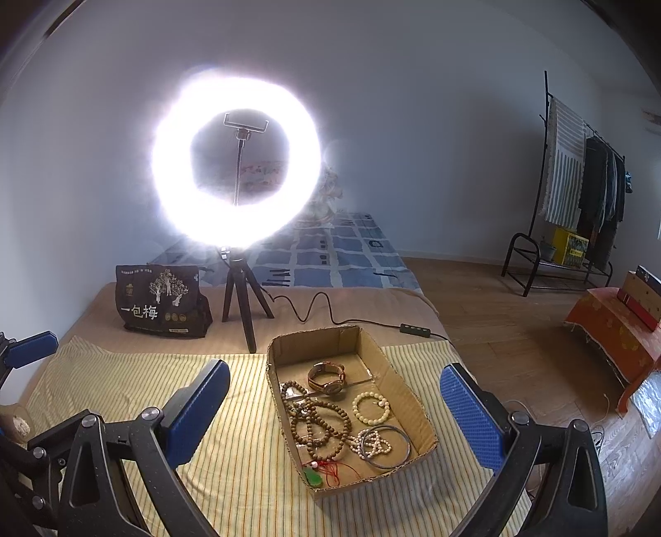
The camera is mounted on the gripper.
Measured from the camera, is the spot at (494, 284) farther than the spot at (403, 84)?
yes
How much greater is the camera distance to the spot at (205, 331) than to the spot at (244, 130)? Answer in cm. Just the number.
17
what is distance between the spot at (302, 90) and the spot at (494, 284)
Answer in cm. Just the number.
183
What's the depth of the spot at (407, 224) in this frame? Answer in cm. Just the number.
172
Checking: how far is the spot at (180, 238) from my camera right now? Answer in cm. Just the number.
108
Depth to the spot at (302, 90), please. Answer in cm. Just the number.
126
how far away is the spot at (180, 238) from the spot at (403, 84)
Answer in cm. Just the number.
164
